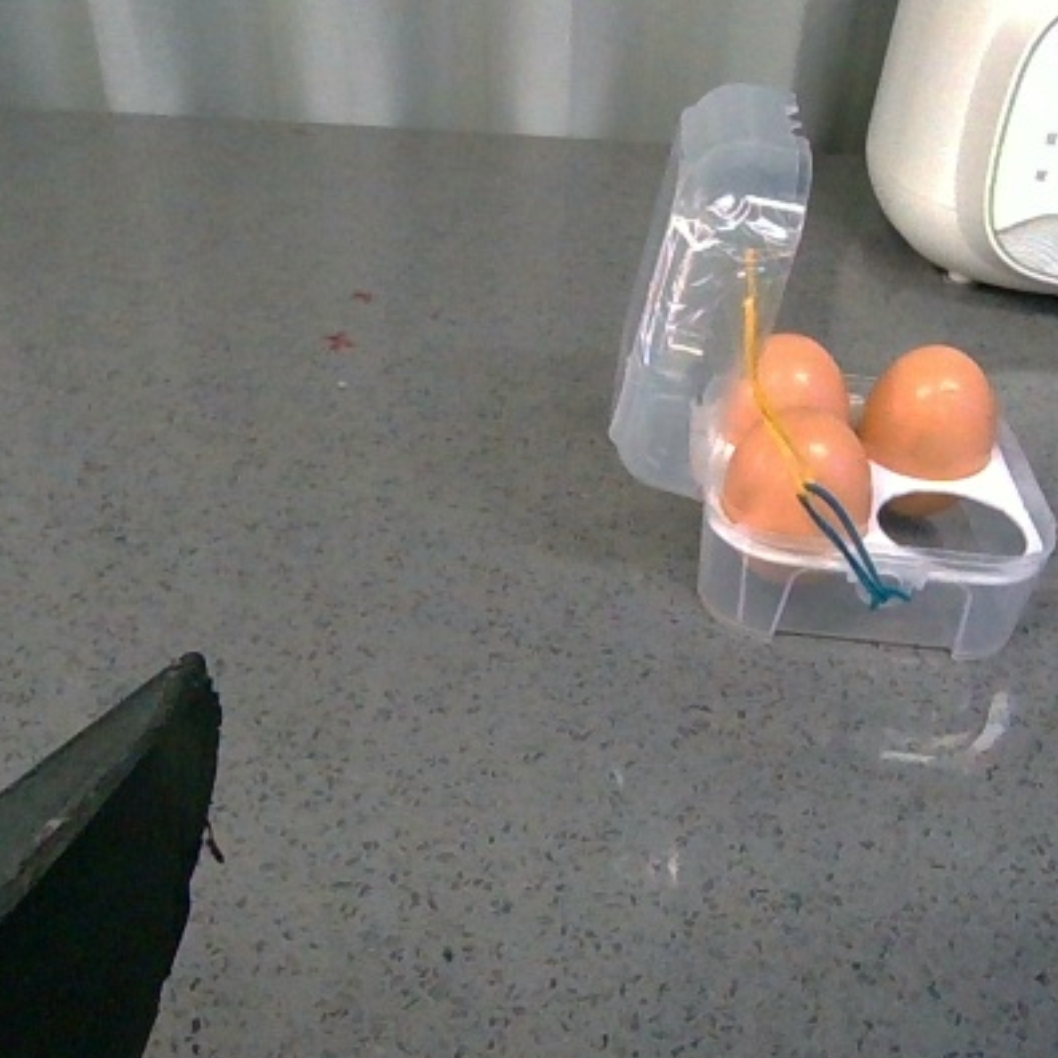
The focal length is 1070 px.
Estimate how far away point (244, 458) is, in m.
0.385
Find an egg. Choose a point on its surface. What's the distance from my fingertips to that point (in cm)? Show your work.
Where the fingertips would meet: pixel (649, 695), depth ≈ 10.2 cm
Egg: pixel (928, 415), depth ≈ 33.0 cm
Ahead = object depth - fingertip depth = 33.0 - 10.2 = 22.8 cm
Right of the fingertips ≈ 10.6 cm
Down from the fingertips ≈ -3.9 cm
Total distance = sqrt(ahead^2 + right^2 + down^2) = sqrt(22.8^2 + 10.6^2 + (-3.9)^2) = 25.4 cm
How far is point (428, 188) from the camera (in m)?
0.655
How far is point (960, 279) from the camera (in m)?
0.552
